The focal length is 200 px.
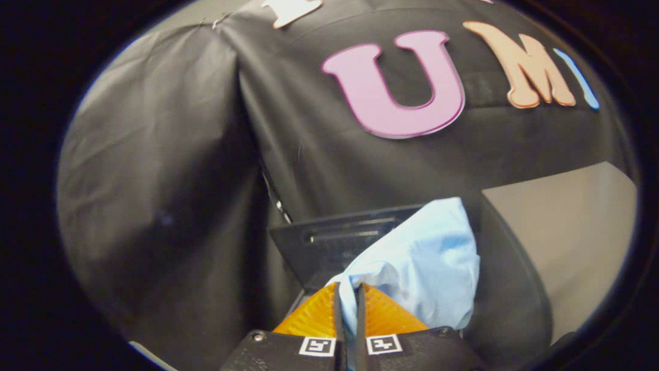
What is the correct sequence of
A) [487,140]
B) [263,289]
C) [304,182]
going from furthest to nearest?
[304,182] > [263,289] > [487,140]

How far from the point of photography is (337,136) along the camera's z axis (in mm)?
481

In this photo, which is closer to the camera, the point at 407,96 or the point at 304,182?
the point at 407,96

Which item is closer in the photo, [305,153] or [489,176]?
[489,176]

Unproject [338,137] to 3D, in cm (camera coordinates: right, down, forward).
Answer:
(1.9, -13.8, 48.1)

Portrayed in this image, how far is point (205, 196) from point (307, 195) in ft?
0.909

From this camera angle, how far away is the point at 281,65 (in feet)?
1.428

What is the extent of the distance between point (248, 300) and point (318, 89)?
1.991 feet

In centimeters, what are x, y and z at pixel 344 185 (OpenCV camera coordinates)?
(4.0, 0.1, 52.1)

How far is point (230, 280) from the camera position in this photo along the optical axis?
36.1 cm

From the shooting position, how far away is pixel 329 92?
1.435 feet

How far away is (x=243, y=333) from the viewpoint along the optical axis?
11.73 inches

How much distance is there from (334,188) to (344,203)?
0.180ft

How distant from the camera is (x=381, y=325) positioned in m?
0.074

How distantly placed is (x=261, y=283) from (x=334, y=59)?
648 millimetres

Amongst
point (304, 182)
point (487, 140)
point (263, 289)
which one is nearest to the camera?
point (487, 140)

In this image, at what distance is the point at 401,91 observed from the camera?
1.219ft

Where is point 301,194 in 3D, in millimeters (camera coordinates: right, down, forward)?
(-78, 27, 552)

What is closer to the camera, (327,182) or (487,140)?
(487,140)

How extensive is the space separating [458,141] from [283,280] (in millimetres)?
593

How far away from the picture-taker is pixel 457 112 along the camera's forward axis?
33.6cm

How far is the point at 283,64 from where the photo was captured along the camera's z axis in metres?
0.434

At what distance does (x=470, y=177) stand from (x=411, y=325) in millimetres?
434
